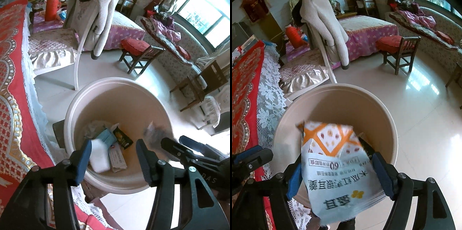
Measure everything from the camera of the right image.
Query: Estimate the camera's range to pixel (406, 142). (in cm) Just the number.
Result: 79.8
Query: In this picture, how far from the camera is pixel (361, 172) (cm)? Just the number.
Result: 10.0
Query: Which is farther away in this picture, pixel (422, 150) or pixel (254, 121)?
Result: pixel (422, 150)
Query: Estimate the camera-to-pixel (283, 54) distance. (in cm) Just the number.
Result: 194.4
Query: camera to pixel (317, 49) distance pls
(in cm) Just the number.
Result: 82.2
